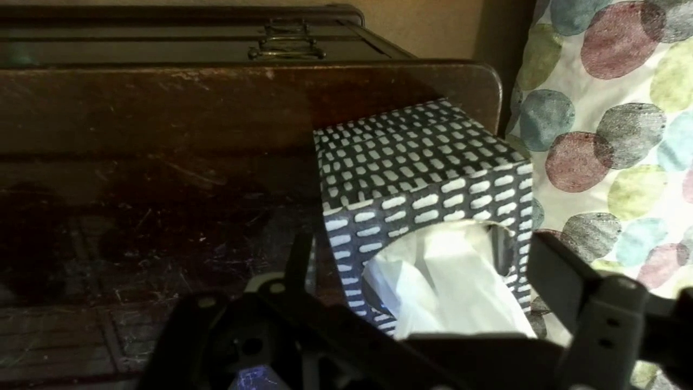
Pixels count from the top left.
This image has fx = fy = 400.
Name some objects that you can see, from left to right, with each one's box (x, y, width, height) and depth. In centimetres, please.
dark wooden dresser: [0, 6, 500, 383], 31.3 cm
patterned tissue box: [314, 99, 218, 234], 21.6 cm
polka dot curtain: [506, 0, 187, 297], 81.7 cm

